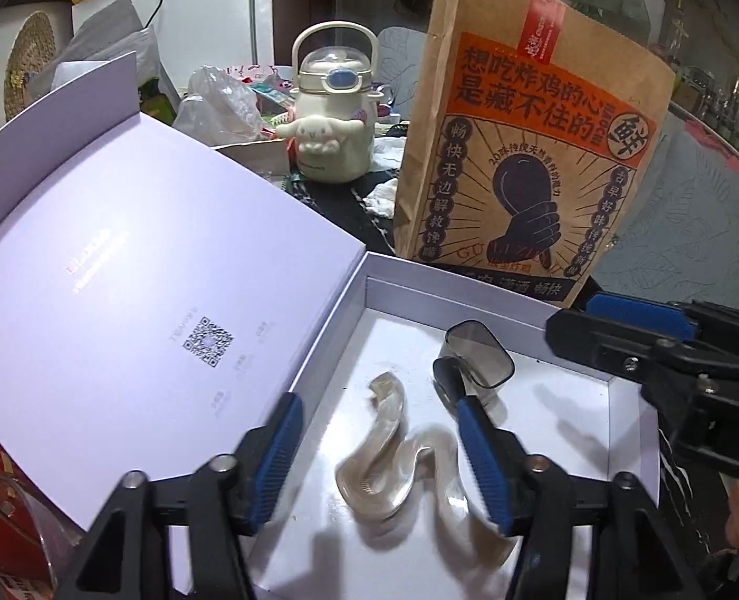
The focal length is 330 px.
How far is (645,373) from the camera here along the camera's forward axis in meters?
0.07

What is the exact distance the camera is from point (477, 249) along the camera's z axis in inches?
8.04

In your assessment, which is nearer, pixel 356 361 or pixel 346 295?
pixel 346 295

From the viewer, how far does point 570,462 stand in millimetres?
171

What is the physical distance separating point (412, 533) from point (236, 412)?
4.66 inches

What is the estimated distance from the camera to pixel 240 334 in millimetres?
146

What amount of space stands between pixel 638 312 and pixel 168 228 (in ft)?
0.79

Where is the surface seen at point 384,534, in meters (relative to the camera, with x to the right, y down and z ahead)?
(0.007, 0.131, 0.146)

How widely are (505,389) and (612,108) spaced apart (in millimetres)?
198

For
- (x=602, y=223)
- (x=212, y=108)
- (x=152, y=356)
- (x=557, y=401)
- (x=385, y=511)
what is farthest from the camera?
(x=212, y=108)

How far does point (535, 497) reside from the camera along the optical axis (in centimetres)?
6.1

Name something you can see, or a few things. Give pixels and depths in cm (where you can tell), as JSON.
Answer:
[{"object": "cream character bottle", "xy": [334, 117], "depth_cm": 29.3}, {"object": "open white box", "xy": [485, 289], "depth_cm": 20.0}, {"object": "clear plastic dish", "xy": [5, 555]}]

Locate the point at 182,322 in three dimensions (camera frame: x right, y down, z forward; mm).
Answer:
(-88, 10, 134)

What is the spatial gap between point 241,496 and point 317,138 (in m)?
0.32

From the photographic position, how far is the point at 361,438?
7.27 inches

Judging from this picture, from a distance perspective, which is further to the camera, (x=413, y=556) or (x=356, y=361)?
(x=356, y=361)

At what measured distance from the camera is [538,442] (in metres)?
0.18

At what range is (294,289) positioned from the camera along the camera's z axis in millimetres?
171
